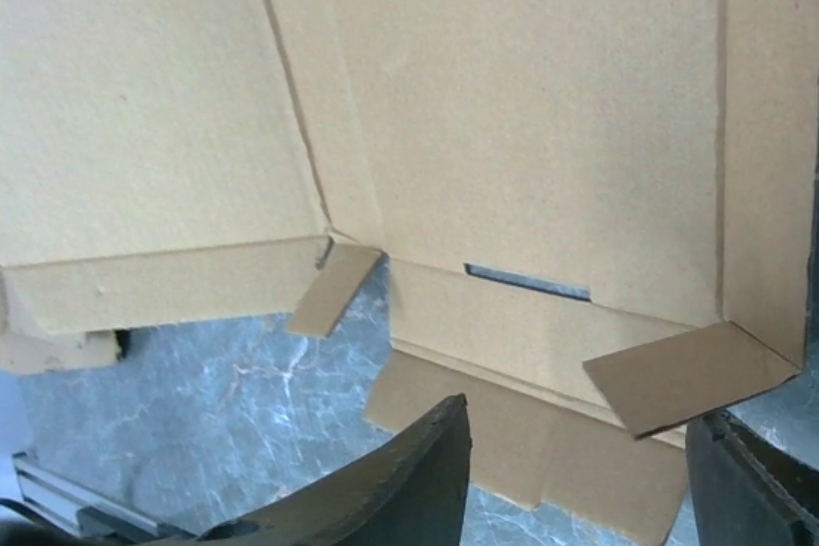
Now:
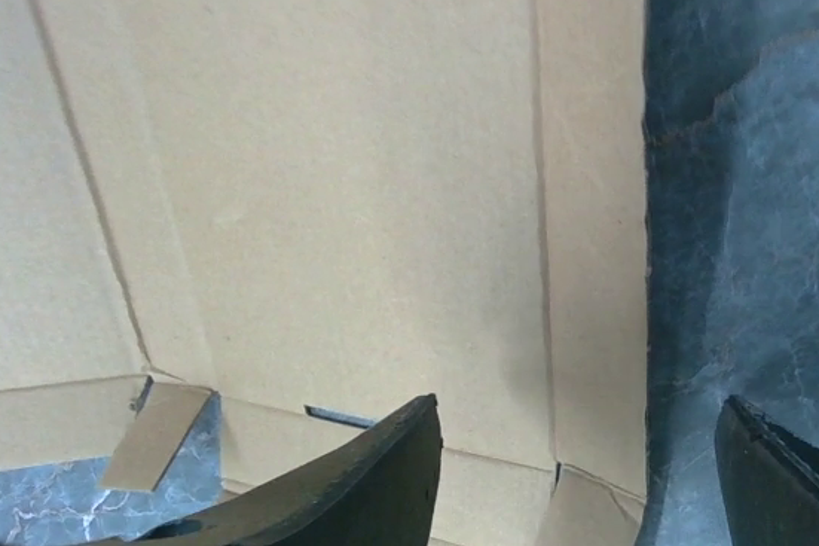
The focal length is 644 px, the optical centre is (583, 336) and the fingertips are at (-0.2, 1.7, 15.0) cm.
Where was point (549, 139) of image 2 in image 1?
out of view
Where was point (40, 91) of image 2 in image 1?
out of view
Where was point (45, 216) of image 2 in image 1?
[242, 76]
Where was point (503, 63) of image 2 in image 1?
out of view
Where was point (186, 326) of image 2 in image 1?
[360, 186]
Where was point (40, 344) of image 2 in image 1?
[242, 203]
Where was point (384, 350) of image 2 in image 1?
[541, 198]
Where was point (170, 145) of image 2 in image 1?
out of view
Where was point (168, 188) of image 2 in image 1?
[345, 41]
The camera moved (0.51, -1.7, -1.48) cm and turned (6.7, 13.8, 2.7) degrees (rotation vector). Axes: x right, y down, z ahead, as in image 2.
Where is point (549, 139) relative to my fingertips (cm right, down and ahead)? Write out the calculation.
Same point in image 1: out of view, so can't triangulate
Estimated depth ≈ 14.7 cm
Right of the camera = (x - centre x) · depth / focal length = (549 - 583) · 14.7 / 644 = -0.8 cm
Down from the camera = (y - centre y) · depth / focal length = (139 - 336) · 14.7 / 644 = -4.5 cm
From the fingertips = (right, down, depth) - fingertips = (-0.8, -4.5, 14.7) - (-0.2, 1.7, 15.0) = (-0.6, -6.2, -0.3) cm
Between the fingers? no
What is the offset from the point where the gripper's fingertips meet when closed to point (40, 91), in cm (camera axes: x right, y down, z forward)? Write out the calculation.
Same point in image 1: out of view, so can't triangulate
Estimated depth ≈ 18.8 cm
Right of the camera ≈ -16.0 cm
Down from the camera ≈ -7.2 cm
From the fingertips = (right, down, depth) - fingertips = (-16.0, -7.2, 18.8) - (-0.2, 1.7, 15.0) = (-15.8, -8.9, 3.8) cm
Between the fingers? no
